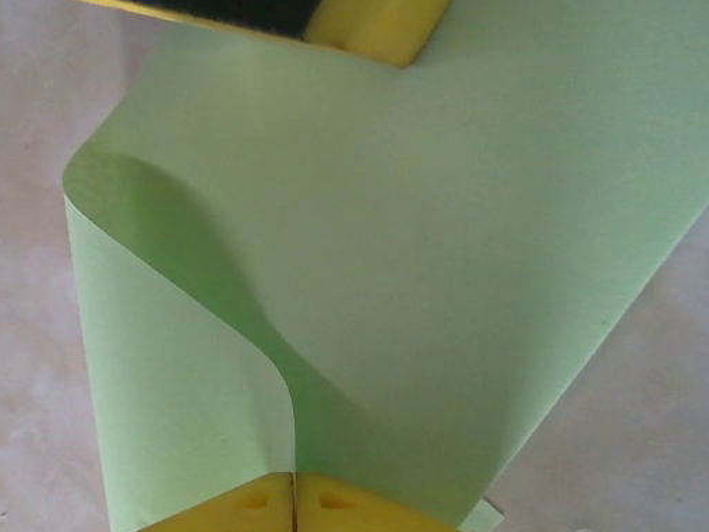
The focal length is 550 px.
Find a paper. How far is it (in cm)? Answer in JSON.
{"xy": [422, 239], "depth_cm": 8.9}
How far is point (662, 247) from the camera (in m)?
0.08
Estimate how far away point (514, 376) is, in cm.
8.3
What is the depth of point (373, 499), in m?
0.08
